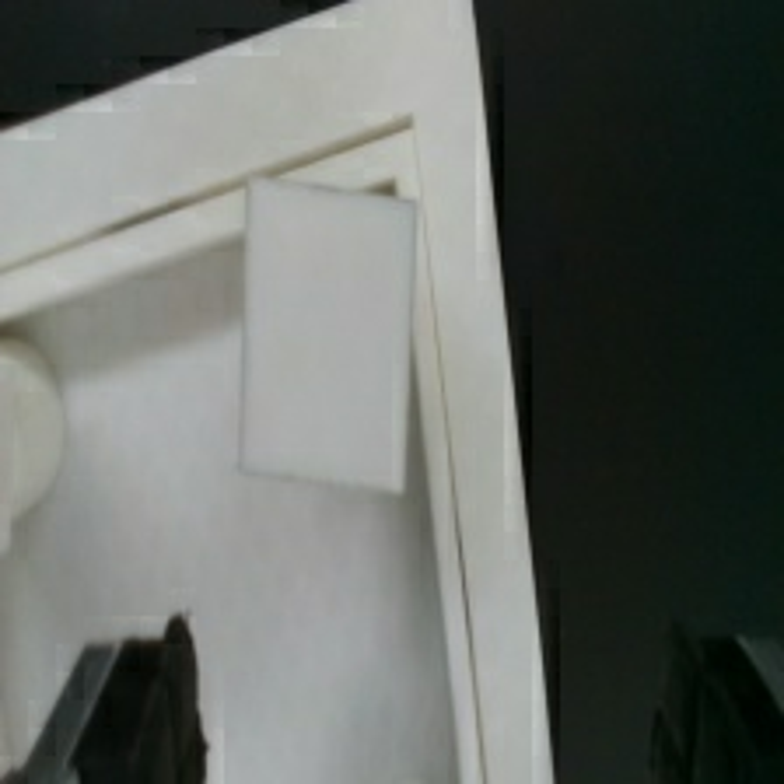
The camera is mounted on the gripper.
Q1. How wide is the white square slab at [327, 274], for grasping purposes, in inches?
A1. 1.2 inches.

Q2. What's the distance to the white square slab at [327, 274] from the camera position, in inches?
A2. 4.0 inches.

